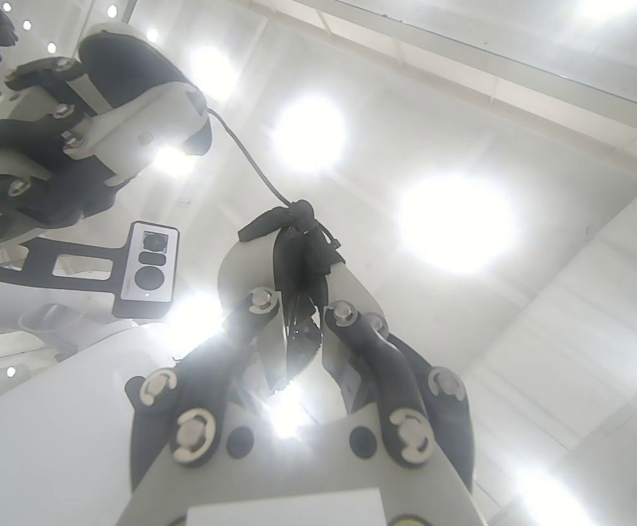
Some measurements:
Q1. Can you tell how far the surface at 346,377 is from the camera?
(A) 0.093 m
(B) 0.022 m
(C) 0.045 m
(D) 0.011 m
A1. (A)

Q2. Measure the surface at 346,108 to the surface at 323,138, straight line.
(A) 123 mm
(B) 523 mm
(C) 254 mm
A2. (B)

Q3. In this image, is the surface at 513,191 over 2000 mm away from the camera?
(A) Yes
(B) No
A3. (A)

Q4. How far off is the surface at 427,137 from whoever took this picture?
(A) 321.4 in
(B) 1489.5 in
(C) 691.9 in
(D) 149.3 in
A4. (D)

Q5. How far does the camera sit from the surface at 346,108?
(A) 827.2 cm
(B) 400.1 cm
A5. (B)

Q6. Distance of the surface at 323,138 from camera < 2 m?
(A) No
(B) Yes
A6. (A)

